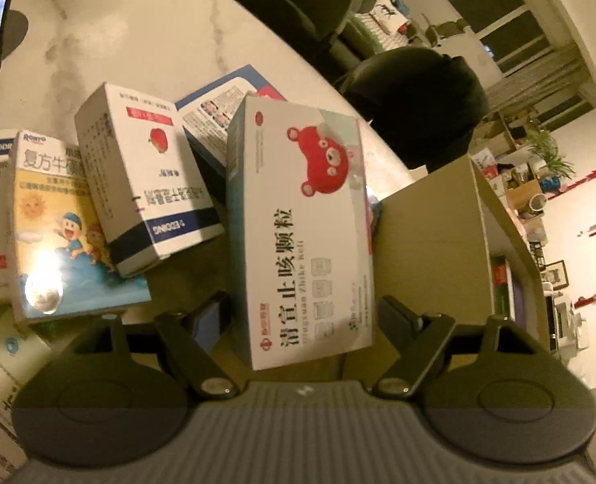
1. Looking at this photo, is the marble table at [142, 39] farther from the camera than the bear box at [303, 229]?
yes
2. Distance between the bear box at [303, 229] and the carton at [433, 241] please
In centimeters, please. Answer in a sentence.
The distance separating the bear box at [303, 229] and the carton at [433, 241] is roughly 10.9 cm.
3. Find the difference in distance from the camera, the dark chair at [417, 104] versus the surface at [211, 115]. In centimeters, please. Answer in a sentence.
From the viewpoint, the dark chair at [417, 104] is farther than the surface at [211, 115] by approximately 55.8 cm.
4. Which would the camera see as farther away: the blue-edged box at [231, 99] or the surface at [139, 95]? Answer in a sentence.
In terms of distance to the camera, between the blue-edged box at [231, 99] and the surface at [139, 95] the larger belongs to the blue-edged box at [231, 99].
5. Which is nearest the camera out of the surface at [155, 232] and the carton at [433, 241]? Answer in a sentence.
Of the surface at [155, 232] and the carton at [433, 241], the lower depth value goes to the surface at [155, 232].
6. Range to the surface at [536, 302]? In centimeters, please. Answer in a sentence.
The estimated depth of the surface at [536, 302] from the camera is 29.9 cm.
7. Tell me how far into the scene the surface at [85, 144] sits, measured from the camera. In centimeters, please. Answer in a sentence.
The distance from the camera to the surface at [85, 144] comes out to 10.9 cm.
